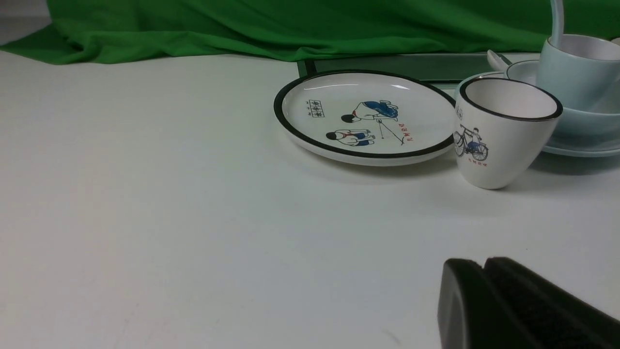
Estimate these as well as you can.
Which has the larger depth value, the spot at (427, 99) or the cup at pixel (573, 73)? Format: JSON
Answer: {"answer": "spot at (427, 99)"}
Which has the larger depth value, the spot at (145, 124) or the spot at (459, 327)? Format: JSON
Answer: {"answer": "spot at (145, 124)"}
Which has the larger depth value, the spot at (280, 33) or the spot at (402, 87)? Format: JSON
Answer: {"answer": "spot at (280, 33)"}
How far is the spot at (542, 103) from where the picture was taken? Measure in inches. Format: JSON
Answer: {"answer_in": 13.8}
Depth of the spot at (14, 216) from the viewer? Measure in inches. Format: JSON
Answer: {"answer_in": 12.5}
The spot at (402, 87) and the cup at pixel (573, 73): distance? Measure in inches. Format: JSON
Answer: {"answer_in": 6.5}
